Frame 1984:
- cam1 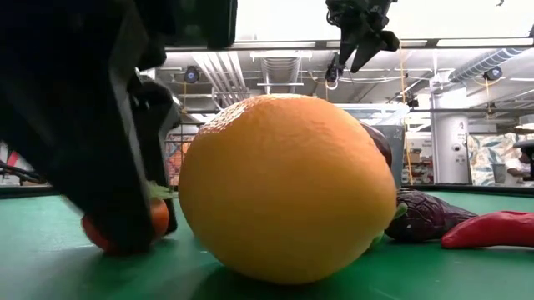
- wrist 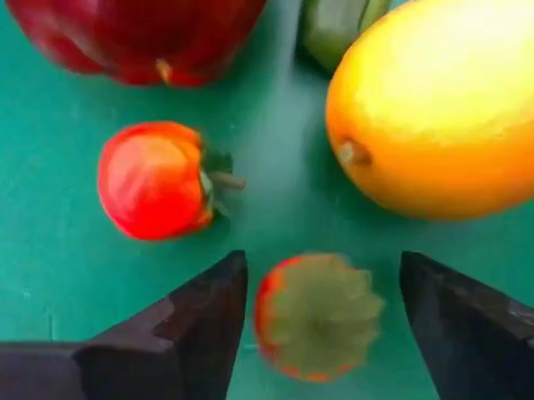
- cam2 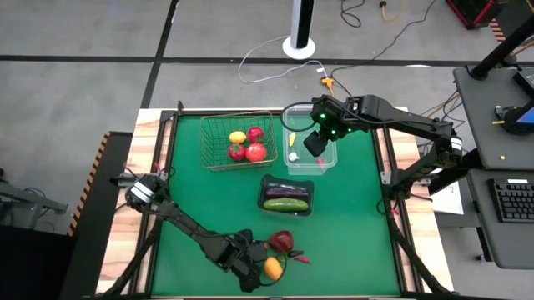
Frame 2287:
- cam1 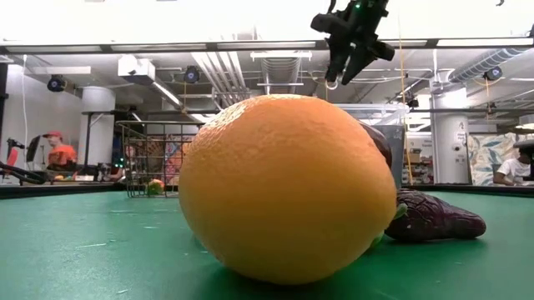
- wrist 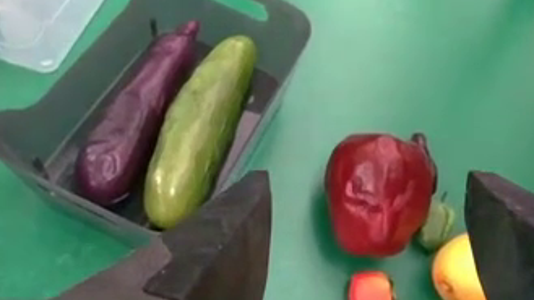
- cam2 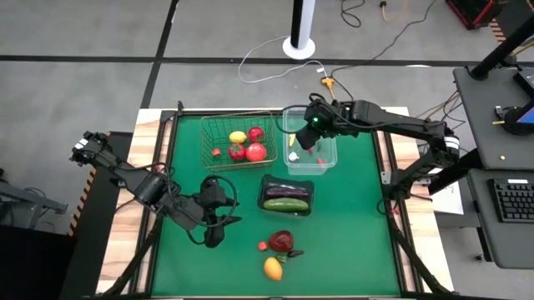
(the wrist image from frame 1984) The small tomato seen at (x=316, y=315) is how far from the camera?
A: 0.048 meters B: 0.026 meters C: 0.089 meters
C
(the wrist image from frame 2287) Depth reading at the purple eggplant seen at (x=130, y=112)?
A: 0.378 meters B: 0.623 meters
A
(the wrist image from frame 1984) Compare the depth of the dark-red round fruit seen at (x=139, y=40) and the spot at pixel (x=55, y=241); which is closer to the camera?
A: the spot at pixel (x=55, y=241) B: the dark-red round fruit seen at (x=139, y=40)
B
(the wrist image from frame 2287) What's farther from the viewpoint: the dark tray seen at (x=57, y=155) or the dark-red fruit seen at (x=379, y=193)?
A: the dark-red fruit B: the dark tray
B
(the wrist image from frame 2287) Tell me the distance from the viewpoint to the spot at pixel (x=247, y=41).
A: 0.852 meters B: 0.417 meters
B
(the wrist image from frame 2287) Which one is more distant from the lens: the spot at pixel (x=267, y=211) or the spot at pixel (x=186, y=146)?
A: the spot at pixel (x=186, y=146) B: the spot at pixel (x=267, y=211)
A
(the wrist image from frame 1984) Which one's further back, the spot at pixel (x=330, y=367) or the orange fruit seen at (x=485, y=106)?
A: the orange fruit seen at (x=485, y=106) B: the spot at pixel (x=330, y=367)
B
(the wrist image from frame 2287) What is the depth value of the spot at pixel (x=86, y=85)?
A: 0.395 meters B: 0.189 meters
A
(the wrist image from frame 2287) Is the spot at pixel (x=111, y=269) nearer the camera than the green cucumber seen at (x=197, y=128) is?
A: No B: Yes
B
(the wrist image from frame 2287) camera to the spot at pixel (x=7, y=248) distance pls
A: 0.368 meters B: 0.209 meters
A
